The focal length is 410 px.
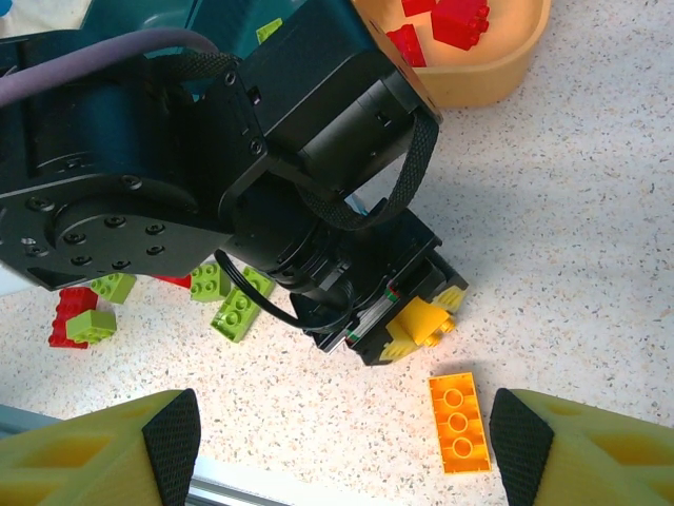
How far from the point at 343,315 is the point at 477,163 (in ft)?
0.649

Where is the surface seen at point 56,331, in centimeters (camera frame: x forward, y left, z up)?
(42.3, 29.3, -7.7)

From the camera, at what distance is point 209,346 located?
38.5 cm

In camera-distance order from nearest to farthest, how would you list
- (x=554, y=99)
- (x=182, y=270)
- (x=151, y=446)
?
(x=151, y=446) < (x=182, y=270) < (x=554, y=99)

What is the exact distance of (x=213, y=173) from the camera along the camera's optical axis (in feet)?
0.529

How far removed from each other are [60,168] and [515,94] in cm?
35.7

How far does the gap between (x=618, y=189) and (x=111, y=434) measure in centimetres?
35.9

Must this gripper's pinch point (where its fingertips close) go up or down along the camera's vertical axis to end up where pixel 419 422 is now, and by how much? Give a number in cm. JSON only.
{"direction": "down", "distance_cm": 8.9}

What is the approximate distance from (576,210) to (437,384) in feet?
0.562

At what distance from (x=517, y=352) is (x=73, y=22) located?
68.1cm

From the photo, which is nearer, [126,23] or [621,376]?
[621,376]

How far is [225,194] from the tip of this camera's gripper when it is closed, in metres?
0.097

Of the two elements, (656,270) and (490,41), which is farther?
(490,41)

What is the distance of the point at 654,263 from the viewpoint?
289 millimetres

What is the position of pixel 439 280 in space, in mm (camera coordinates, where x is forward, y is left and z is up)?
(246, -60, -14)

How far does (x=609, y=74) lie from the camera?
0.338m

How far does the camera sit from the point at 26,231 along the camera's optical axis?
0.403 ft

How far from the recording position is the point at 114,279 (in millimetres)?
416

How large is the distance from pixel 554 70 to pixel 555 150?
0.078m

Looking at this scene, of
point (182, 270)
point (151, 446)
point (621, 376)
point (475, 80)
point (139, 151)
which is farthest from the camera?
point (475, 80)

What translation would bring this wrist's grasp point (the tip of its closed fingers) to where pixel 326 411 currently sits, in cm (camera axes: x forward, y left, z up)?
(24.0, 1.1, -9.0)

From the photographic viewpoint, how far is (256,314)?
14.71 inches

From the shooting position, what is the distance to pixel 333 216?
18.9 centimetres

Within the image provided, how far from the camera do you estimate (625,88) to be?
0.331 metres

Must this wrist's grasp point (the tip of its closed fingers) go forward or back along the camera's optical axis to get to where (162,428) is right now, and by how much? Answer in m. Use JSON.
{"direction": "back", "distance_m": 0.017}

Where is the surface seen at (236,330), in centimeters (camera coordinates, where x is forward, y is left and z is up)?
(37.0, 9.2, -6.6)
